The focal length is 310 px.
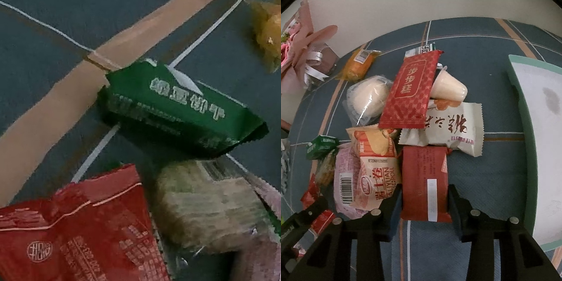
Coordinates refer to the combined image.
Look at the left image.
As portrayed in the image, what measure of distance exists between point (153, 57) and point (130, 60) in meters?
0.019

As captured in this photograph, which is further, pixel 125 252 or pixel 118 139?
pixel 118 139

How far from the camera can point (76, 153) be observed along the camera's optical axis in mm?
156

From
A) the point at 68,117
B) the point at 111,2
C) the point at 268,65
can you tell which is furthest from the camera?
the point at 268,65

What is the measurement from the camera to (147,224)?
4.16 inches

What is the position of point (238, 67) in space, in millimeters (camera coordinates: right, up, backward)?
(79, 63, -242)

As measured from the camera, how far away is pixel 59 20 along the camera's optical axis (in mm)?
206

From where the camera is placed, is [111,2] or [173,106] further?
[111,2]

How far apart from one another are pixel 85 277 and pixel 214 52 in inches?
8.11

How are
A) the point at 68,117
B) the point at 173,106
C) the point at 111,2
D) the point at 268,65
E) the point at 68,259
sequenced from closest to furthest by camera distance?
1. the point at 68,259
2. the point at 173,106
3. the point at 68,117
4. the point at 111,2
5. the point at 268,65

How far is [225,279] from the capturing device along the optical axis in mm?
148

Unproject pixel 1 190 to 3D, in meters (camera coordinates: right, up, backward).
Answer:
(-0.065, -0.022, -0.134)

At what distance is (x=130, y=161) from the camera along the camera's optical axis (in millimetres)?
164

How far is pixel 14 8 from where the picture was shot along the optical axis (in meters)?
0.201

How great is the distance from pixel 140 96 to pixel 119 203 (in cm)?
5.5

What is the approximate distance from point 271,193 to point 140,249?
3.96 inches

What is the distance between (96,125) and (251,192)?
0.291 feet

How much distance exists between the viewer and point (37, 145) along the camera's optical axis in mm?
152

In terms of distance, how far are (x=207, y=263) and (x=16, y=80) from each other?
0.482 ft

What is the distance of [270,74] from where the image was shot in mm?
257

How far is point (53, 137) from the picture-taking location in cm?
15.7

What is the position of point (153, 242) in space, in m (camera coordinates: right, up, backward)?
(0.005, -0.035, -0.102)

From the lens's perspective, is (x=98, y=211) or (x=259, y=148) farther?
(x=259, y=148)
